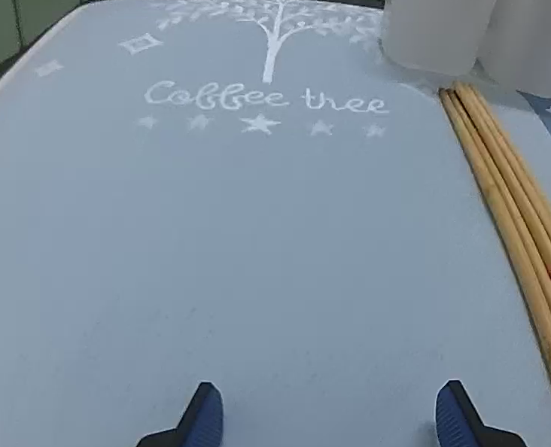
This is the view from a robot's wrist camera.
Input: From where the camera stands, is pixel <371, 322> or pixel <269, 437> closer?
Output: pixel <269, 437>
Input: Compared with the light blue mat at <179, 248>, is pixel <450, 433> farther from the camera? (Y/N)
Output: N
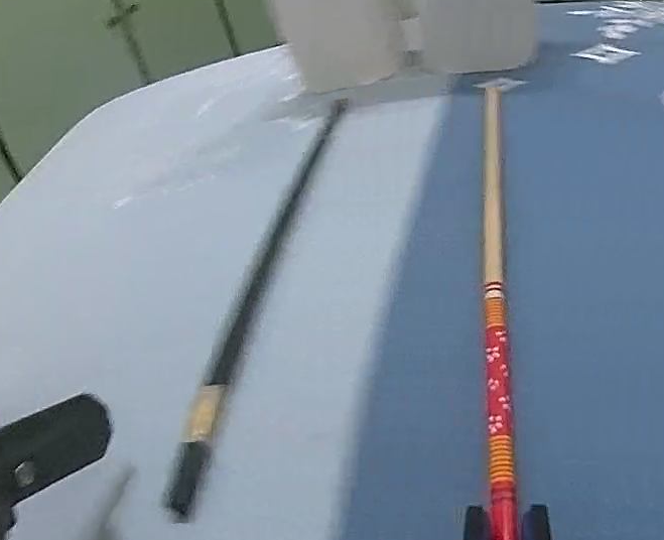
Input: From where the camera stands, is pixel <228, 9> or the red chopstick at <498, 322> closer?
Output: the red chopstick at <498, 322>
Input: Compared with pixel <634, 526>, is pixel <254, 235> farther from the camera? (Y/N)
Output: Y
